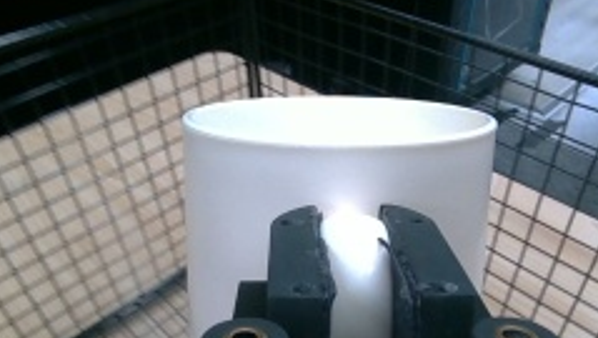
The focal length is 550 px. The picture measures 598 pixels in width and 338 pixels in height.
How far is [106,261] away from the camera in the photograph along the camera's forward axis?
0.340 m

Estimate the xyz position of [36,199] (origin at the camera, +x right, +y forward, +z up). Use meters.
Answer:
(-0.192, 0.399, -0.022)

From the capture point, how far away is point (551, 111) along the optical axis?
1.513 m

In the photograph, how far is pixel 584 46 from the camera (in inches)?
77.29

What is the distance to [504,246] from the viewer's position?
33.6cm

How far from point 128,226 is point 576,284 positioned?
11.20 inches

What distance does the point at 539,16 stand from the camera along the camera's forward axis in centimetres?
177.9

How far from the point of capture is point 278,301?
2.78 inches

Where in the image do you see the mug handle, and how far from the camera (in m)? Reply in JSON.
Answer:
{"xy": [359, 321], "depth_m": 0.082}

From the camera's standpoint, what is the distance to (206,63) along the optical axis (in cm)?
57.5

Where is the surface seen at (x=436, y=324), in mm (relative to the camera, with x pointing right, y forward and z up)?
(18, 71, -21)

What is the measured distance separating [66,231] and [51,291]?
54mm

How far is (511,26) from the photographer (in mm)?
1685

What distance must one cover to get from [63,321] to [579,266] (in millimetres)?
304

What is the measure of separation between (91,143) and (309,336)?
422 mm
